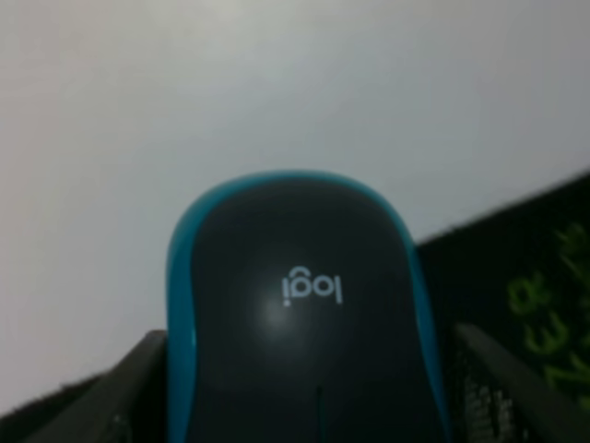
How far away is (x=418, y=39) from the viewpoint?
18.4cm

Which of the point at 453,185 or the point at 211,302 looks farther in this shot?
the point at 453,185

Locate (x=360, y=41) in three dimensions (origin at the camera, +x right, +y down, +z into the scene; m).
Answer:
(0.021, -0.059, 0.184)

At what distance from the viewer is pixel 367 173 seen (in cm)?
18.5

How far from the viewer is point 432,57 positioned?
18.3 cm

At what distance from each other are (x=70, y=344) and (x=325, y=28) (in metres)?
0.13

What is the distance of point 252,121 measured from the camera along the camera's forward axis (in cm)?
18.4

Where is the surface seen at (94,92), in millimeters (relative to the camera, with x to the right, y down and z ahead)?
(-66, -42, 184)

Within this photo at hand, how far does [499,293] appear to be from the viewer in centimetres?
17.5

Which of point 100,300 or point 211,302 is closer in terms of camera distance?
point 211,302

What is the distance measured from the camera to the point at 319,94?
0.18 m

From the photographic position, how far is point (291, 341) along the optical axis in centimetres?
10.0

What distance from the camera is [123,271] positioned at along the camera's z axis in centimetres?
18.5

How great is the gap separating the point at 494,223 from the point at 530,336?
3.6cm

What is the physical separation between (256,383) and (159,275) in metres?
0.10

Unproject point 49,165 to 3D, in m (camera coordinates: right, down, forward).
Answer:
(-0.081, -0.018, 0.185)

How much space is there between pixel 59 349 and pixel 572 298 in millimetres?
164

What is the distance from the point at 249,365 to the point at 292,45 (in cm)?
12.1

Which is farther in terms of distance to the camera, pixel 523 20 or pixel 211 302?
pixel 523 20

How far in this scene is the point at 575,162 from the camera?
18.3 centimetres

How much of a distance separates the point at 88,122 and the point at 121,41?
0.092 ft
